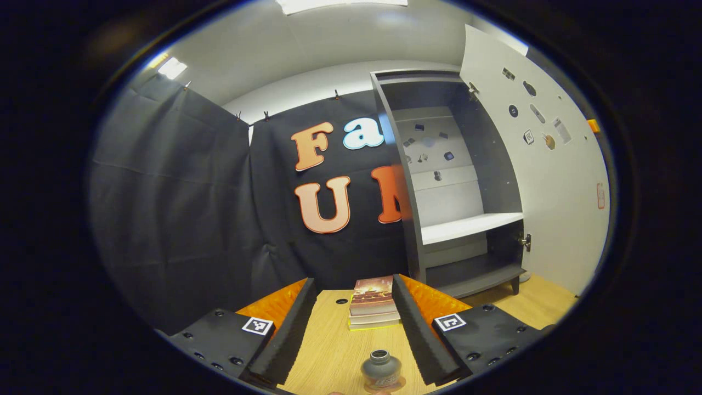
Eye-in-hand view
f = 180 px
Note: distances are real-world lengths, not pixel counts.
Input: I want to know how far point (468, 237) is from point (279, 157). A rough figure will do. Reply in plain English.
Output: About 1109 millimeters, straight-line.
Input: What distance separates point (327, 158) from the camera? A rough figure will do. Reply in plain English.
Output: 915 millimeters.
Input: Give the 3D distance separating point (330, 283) and point (242, 85). A rough figure will do. Reply in plain English.
Output: Straight line: 2941 millimeters.
Input: So how far away from us is point (242, 85) in this picture? A rough figure will do. Reply in plain English.
Output: The depth is 1663 millimeters.
Input: Under 1000 millimeters from the camera, point (367, 158)? Write 1 for yes and 0 for no.
Output: 1
Input: Which is further into the scene, point (369, 331) or point (468, 237)? Reply in plain English.
Output: My answer is point (468, 237).
Input: depth from camera for point (279, 157)
A rough figure will do. Reply in plain English.
Output: I'd say 993 millimeters.
